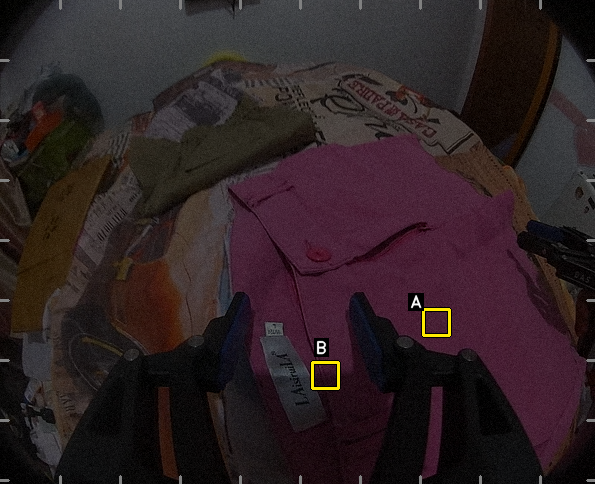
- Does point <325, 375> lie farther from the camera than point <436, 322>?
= Nope.
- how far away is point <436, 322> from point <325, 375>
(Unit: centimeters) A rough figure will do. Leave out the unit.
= 8
